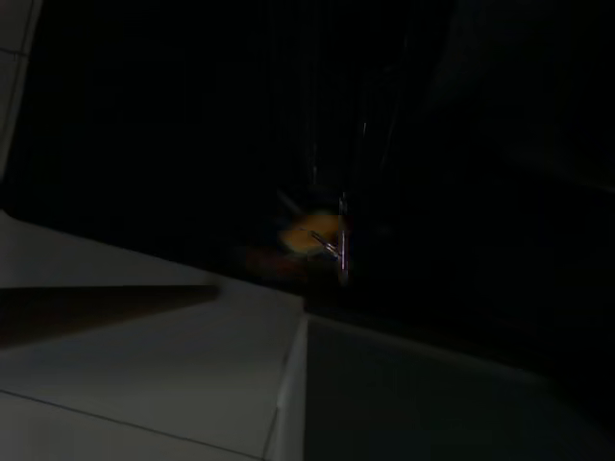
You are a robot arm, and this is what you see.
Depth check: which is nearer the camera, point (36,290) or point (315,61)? point (315,61)
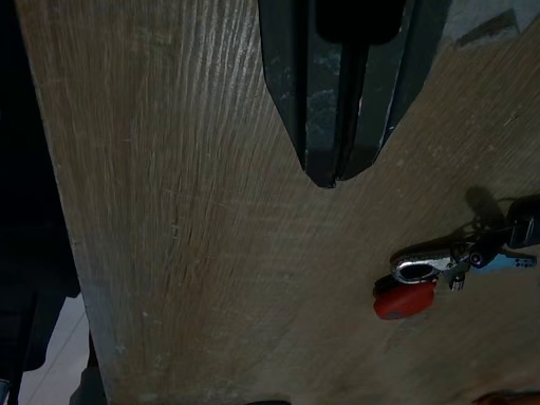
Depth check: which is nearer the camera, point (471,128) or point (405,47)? point (405,47)
